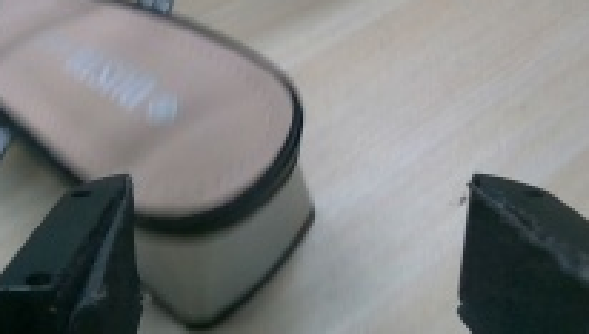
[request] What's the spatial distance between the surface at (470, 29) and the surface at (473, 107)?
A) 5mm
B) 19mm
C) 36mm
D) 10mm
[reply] C) 36mm
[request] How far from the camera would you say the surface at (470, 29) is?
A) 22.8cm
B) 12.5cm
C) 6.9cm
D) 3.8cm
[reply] A) 22.8cm
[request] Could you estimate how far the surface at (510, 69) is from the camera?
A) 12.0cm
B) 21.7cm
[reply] B) 21.7cm
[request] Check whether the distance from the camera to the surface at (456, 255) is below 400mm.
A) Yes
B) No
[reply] A) Yes
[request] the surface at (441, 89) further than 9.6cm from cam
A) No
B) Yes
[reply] B) Yes
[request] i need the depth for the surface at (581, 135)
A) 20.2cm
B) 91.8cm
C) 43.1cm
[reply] A) 20.2cm
